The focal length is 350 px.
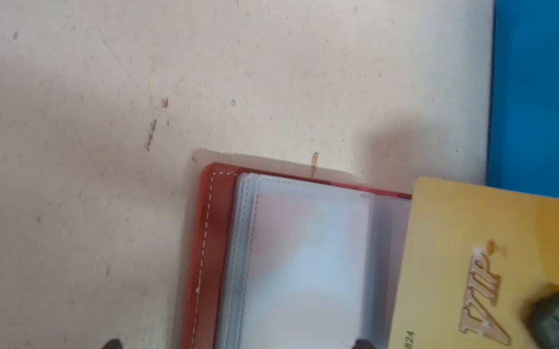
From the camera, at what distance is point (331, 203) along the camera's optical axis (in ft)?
0.461

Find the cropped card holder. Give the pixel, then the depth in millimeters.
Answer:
(298, 317), 132 millimeters

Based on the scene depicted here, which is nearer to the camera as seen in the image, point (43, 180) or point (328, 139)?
point (43, 180)

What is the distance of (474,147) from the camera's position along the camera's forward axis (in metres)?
0.213

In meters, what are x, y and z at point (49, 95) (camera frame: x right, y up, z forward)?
(-0.068, 0.022, 0.096)

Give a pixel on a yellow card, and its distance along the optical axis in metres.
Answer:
(483, 299), 0.135 metres

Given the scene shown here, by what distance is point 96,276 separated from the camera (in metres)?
0.104

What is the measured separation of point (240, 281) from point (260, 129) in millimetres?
53

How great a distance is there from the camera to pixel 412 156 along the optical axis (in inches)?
7.23

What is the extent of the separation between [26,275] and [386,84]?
15.9 cm

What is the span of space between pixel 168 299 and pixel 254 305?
29 millimetres

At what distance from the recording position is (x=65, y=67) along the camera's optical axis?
0.098 metres

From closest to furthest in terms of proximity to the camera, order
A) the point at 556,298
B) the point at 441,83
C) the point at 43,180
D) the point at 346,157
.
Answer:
the point at 43,180 < the point at 556,298 < the point at 346,157 < the point at 441,83

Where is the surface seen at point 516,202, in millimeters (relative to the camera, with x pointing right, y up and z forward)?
(81, -9, 134)

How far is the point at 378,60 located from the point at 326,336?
0.377 ft

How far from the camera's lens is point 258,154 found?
13.6cm

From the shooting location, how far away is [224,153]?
0.418ft

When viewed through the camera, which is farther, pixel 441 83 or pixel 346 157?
pixel 441 83

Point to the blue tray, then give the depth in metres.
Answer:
(528, 71), 0.203 metres

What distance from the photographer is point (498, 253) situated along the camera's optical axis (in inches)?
5.28
